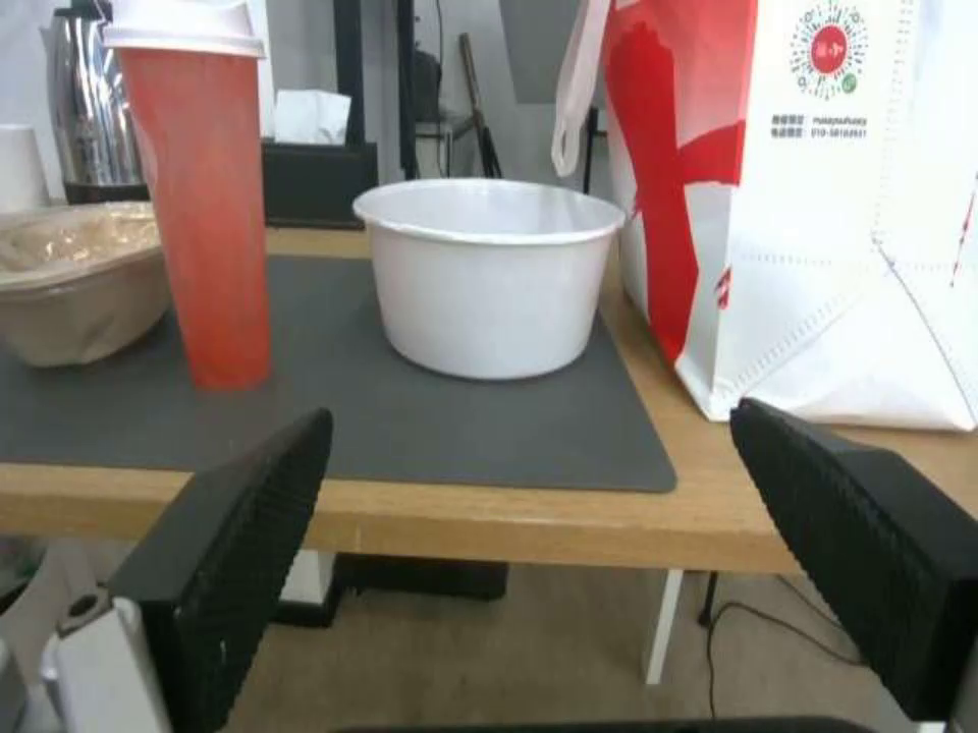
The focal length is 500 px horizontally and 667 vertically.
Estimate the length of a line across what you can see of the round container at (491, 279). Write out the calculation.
Actual size ≈ 18.0 cm
Edges: (376, 279), (600, 279)
Size in the image = 600 - 376 = 224 px
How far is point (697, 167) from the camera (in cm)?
34.5
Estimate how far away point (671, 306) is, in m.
0.392
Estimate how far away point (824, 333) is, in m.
0.345
